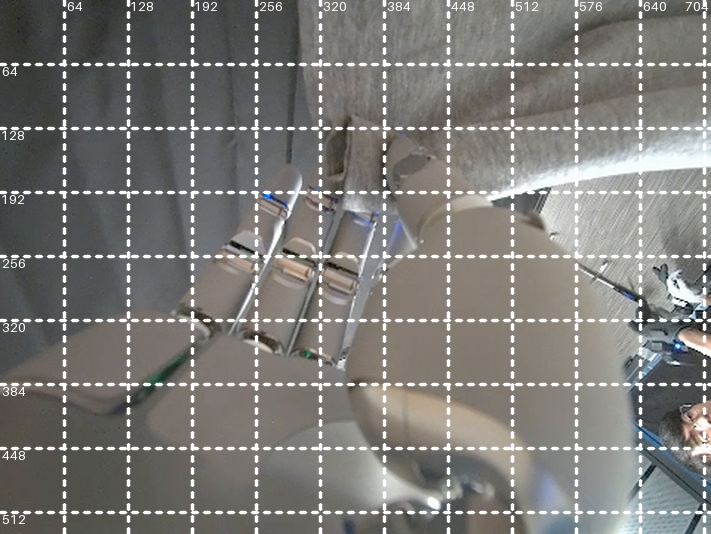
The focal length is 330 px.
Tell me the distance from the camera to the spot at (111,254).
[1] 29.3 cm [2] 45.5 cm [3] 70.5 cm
2
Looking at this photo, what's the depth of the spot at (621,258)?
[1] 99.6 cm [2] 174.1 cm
2
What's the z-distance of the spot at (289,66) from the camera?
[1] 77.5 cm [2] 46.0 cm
2
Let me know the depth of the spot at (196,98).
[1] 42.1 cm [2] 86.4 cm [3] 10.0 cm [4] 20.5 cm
1
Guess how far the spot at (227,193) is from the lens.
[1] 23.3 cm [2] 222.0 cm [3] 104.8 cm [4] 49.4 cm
4
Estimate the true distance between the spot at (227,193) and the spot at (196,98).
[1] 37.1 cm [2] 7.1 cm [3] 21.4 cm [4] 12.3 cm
4
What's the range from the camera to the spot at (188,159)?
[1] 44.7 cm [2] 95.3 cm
1
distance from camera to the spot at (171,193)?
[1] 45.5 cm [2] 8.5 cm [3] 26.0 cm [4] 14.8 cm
1
